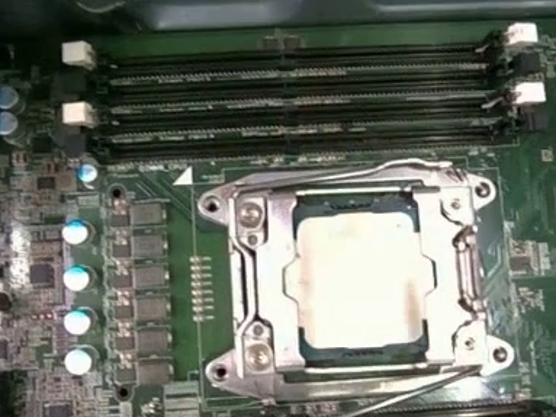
Give me the direct distance from point x=350, y=144 to the cpu at x=359, y=281.
A. 0.9 inches
B. 1.9 inches
-> B
Give me the direct distance from point x=135, y=363 to point x=235, y=162.
A. 3.0 inches
B. 5.8 inches
C. 11.2 inches
-> A
Give me the direct distance from point x=479, y=281 to point x=132, y=266.
A. 10.0 inches
B. 2.1 inches
C. 4.6 inches
-> C
Give me the direct distance from point x=97, y=173 to point x=440, y=237.
A. 4.6 inches
B. 21.8 inches
C. 2.1 inches
D. 10.0 inches
-> A
Would you say the cpu at x=359, y=281 sits under 4 inches away from the camera?
A. No
B. Yes
-> A
